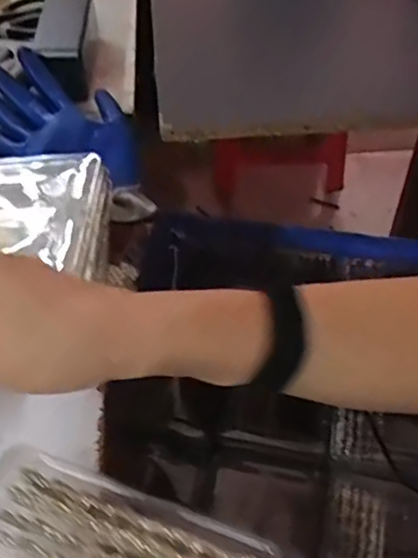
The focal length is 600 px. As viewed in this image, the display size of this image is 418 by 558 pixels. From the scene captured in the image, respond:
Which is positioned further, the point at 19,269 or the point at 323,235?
the point at 323,235

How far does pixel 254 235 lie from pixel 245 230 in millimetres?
16

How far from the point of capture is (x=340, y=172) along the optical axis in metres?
1.507

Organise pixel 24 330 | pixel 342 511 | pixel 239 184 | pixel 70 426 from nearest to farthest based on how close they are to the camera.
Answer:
pixel 24 330 < pixel 70 426 < pixel 342 511 < pixel 239 184

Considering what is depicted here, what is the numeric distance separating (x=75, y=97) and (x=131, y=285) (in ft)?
0.773

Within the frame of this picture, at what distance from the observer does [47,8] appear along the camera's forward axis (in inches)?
26.20

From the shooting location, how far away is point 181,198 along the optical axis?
1.624 m

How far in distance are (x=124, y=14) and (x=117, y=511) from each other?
0.620 meters

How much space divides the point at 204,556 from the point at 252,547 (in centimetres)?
2.6

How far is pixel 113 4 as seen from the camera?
78.0 centimetres

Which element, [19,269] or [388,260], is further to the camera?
[388,260]

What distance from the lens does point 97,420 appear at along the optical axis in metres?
0.403

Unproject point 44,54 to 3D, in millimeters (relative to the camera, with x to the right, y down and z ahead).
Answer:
(-158, -212, 609)

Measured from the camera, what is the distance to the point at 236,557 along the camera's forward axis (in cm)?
30.1

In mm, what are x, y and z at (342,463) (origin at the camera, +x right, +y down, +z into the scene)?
(168, 232, 726)

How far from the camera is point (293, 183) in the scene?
5.156ft

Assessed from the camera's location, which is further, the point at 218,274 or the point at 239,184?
the point at 239,184

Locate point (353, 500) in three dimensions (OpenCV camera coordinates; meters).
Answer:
(0.179, 0.274, 0.709)

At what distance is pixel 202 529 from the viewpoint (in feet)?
1.011

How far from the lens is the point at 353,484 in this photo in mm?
728

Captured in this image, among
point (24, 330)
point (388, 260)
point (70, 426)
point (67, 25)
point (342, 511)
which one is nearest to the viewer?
point (24, 330)

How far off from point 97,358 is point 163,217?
0.730m
